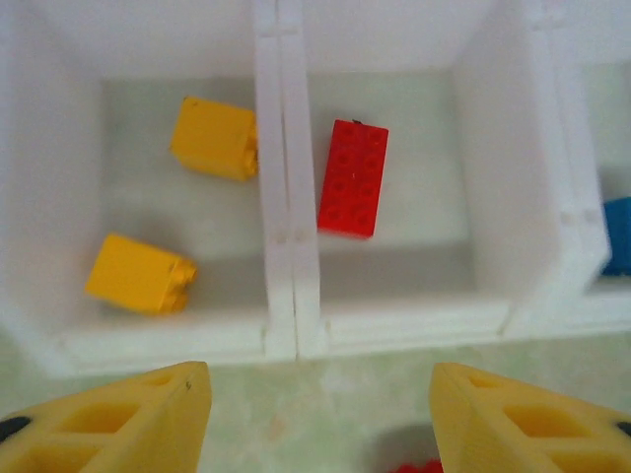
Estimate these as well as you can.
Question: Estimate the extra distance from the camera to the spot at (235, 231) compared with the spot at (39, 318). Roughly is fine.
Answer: Compared with the spot at (39, 318), the spot at (235, 231) is farther from the lens by 64 mm.

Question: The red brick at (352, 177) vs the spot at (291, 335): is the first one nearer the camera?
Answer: no

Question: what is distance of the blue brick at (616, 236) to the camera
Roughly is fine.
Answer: The distance from the camera to the blue brick at (616, 236) is 219 mm.

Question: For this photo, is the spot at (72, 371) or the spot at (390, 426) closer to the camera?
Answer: Looking at the spot at (72, 371) and the spot at (390, 426), the camera sits closer to the spot at (72, 371).

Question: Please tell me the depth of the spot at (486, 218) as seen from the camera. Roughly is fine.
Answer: The camera depth at the spot at (486, 218) is 216 mm.

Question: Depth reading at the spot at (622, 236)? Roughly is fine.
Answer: The photo places the spot at (622, 236) at a depth of 215 mm.

